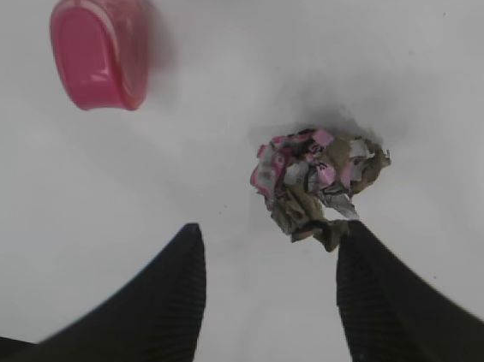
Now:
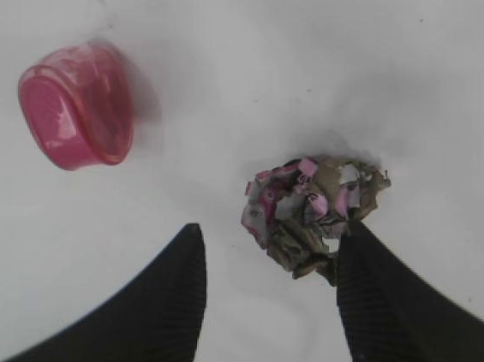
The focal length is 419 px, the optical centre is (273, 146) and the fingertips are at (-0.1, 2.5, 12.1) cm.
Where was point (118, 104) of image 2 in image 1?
[138, 50]
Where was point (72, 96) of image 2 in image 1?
[110, 34]
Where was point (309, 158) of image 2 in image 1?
[325, 129]
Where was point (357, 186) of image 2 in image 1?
[361, 161]
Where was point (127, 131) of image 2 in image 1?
[144, 77]
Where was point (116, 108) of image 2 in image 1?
[137, 53]
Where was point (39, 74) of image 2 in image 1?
[79, 6]
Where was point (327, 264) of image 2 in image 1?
[324, 231]
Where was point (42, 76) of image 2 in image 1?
[82, 8]
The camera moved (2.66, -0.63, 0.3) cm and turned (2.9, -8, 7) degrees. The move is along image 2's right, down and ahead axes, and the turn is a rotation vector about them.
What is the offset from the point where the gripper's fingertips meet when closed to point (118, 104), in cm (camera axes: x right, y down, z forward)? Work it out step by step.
Same point in image 1: (138, 50)
Lens distortion: small
Corrected for the turn = (138, 50) rotated by (-2.9, 8, -7) degrees = (192, 88)
Parallax in x = 192 - 118 = 74 px
Pixels from centre = 192 - 273 = -81 px
Depth = (focal length · move right - pixels from centre · move ahead) / parallax = (419 · 2.66 - (-81) · 0.3) / 74 = (1114.54 - (-24.3)) / 74 = 1138.84 / 74 = 15.4 cm
Right of the camera = (x - centre x) · depth / focal length = (118 - 273) · 15.4 / 419 = -5.7 cm
Down from the camera = (y - centre y) · depth / focal length = (104 - 146) · 15.4 / 419 = -1.5 cm
Offset = (right, down, depth) - fingertips = (-5.7, -1.5, 15.4) - (-0.1, 2.5, 12.1) = (-5.6, -4.0, 3.3) cm
Between the fingers? no
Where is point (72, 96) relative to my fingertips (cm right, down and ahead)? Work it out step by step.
Same point in image 1: (110, 34)
Lens distortion: small
Corrected for the turn = (110, 34) rotated by (-2.9, 8, -7) degrees = (165, 77)
Parallax in x = 165 - 72 = 93 px
Pixels from centre = 165 - 273 = -108 px
Depth = (focal length · move right - pixels from centre · move ahead) / parallax = (419 · 2.66 - (-108) · 0.3) / 93 = (1114.54 - (-32.4)) / 93 = 1146.94 / 93 = 12.3 cm
Right of the camera = (x - centre x) · depth / focal length = (72 - 273) · 12.3 / 419 = -5.9 cm
Down from the camera = (y - centre y) · depth / focal length = (96 - 146) · 12.3 / 419 = -1.5 cm
Offset = (right, down, depth) - fingertips = (-5.9, -1.5, 12.3) - (-0.1, 2.5, 12.1) = (-5.8, -4.0, 0.2) cm
Between the fingers? no
